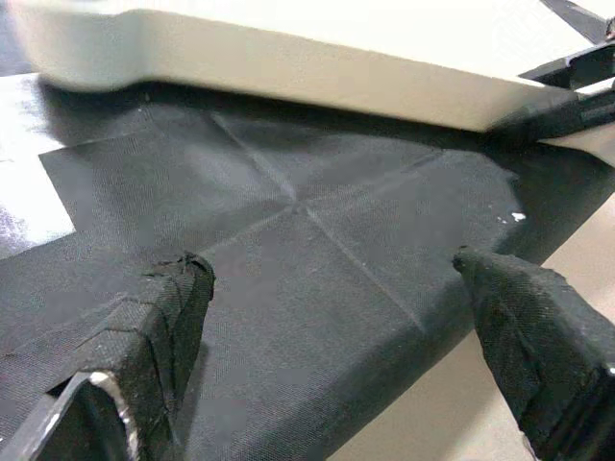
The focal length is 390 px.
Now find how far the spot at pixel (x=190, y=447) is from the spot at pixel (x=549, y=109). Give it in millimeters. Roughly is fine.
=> 251 mm
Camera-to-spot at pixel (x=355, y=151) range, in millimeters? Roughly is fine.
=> 231 mm
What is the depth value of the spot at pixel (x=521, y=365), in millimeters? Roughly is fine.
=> 77 mm
